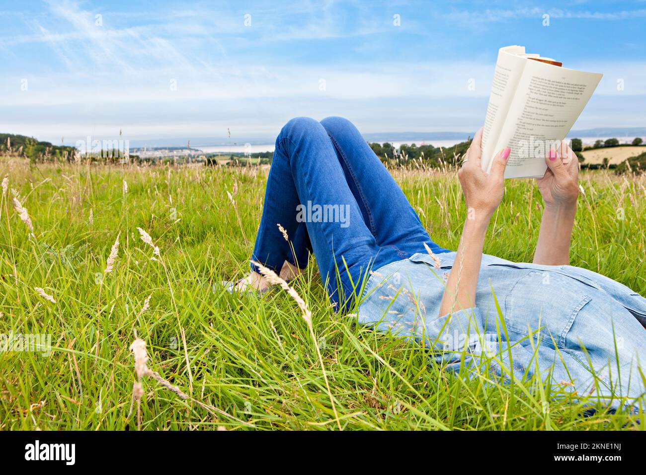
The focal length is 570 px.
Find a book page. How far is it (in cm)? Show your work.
Pixel: (501, 98)
Edge pixels: (483, 169), (514, 45)
Size in the image = √((514 - 483)² + (169 - 45)²) = 128 px
True size ≈ 19.9 cm
Depth = focal length · true size / size in the image = 570 · 19.9 / 128 = 88.6 cm
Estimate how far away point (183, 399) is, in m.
0.881
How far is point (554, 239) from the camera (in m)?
1.157
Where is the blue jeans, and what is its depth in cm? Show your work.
Pixel: (335, 208)
Edge pixels: (284, 126), (375, 268)
Size in the image = √((375 - 284)² + (268 - 126)²) = 169 px
True size ≈ 38.1 cm
Depth = focal length · true size / size in the image = 570 · 38.1 / 169 = 128.5 cm
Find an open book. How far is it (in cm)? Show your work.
Pixel: (531, 109)
Edge pixels: (505, 176), (554, 61)
Size in the image = √((554 - 505)² + (176 - 61)²) = 125 px
True size ≈ 19.9 cm
Depth = focal length · true size / size in the image = 570 · 19.9 / 125 = 90.7 cm
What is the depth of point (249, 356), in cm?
96.3
